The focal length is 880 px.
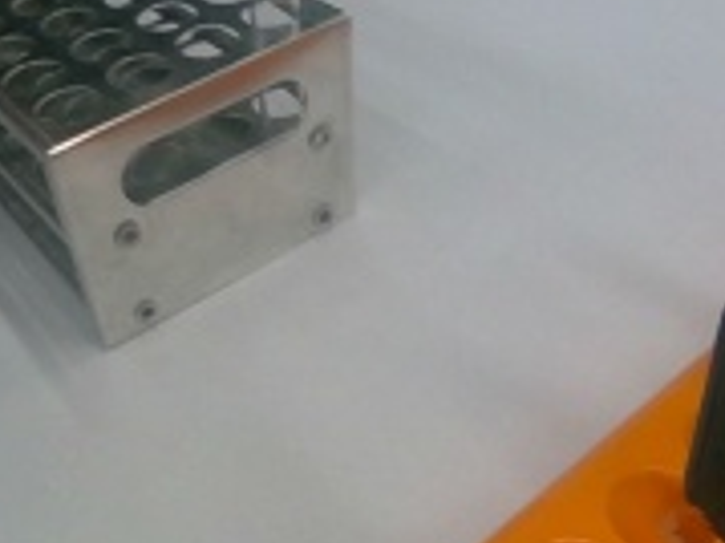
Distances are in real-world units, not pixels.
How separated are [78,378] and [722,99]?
0.253 meters

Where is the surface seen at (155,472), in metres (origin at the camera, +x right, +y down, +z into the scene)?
(-0.057, 0.055, 0.234)

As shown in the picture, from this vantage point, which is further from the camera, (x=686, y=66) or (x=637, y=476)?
(x=686, y=66)

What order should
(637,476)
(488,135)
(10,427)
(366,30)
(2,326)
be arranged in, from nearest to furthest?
(637,476), (10,427), (2,326), (488,135), (366,30)

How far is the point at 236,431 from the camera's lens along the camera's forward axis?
24.4 centimetres

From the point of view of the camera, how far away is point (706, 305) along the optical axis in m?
0.277

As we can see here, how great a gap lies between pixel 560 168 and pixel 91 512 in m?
0.201

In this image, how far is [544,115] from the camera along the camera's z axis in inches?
13.93

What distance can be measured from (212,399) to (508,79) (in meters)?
0.194

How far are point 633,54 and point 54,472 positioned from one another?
281 millimetres

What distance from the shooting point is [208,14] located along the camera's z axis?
27.1 cm

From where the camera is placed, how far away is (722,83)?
0.364 m

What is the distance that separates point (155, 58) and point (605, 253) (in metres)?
0.151

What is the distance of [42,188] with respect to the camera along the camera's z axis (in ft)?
0.809

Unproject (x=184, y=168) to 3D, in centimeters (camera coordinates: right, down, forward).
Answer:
(-5.4, -3.1, 26.1)

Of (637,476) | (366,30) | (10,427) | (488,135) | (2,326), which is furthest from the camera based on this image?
(366,30)

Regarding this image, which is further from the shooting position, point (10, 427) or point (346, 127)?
point (346, 127)

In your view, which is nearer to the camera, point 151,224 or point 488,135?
point 151,224

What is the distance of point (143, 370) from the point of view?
26.1 cm

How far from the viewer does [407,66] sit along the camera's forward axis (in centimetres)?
38.7

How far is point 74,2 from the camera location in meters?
0.284

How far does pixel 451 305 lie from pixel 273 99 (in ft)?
0.273

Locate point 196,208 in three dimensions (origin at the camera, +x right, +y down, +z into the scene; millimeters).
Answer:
(-50, -19, 263)
